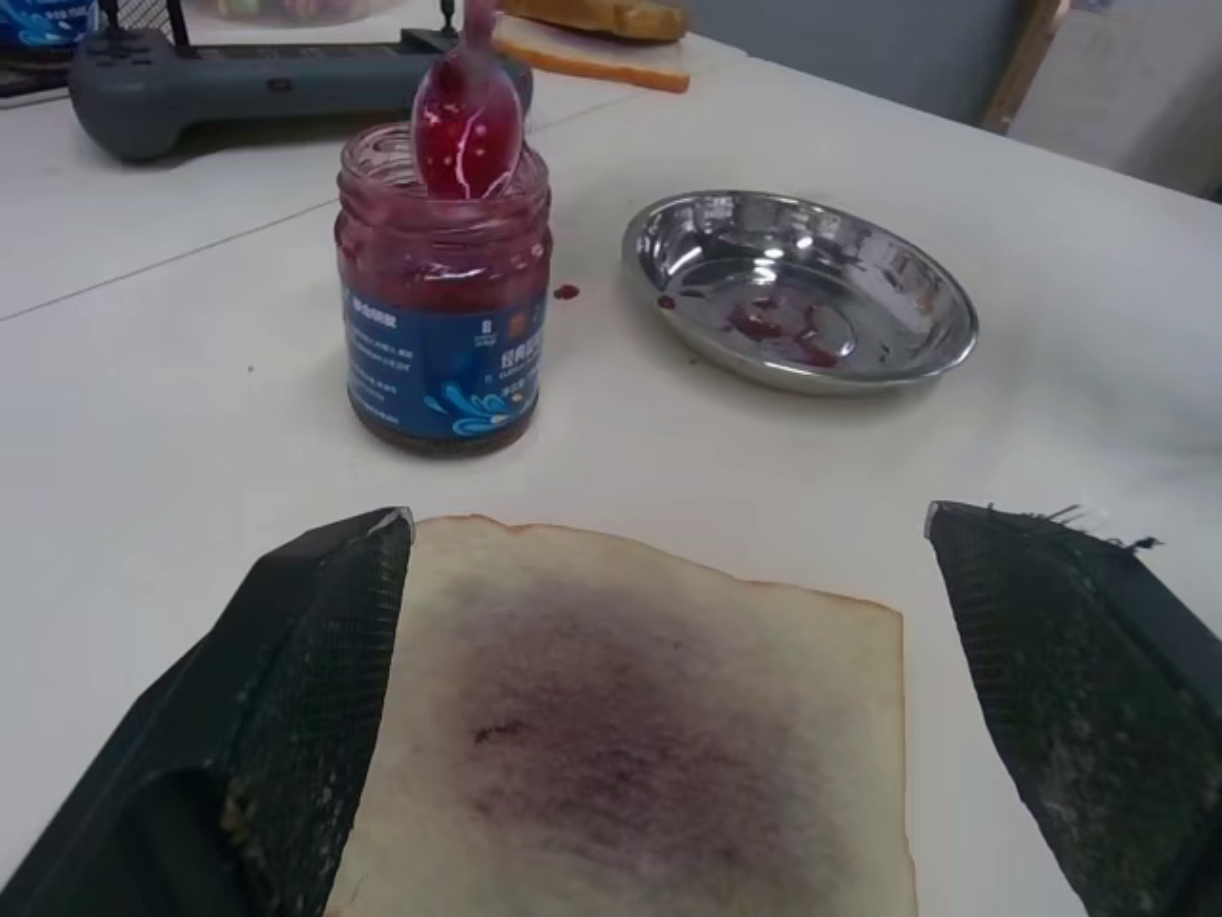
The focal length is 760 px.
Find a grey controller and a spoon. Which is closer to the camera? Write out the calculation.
Grey controller: at (289, 86), depth: about 34.9 cm
Spoon: at (468, 119), depth: about 17.3 cm
Depths: 17.3 < 34.9
Closer to the camera: spoon
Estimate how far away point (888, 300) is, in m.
0.323
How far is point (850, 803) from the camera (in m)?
0.154
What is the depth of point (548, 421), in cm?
24.7
